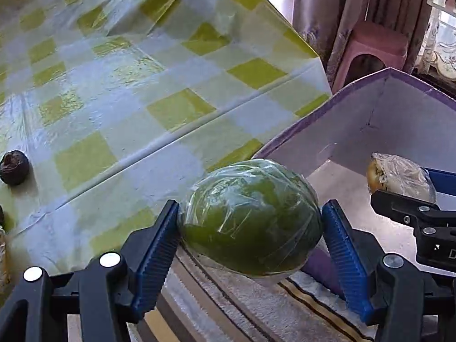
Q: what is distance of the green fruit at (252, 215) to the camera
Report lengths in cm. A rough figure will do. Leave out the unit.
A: 9
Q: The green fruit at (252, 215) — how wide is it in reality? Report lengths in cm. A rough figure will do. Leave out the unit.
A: 5
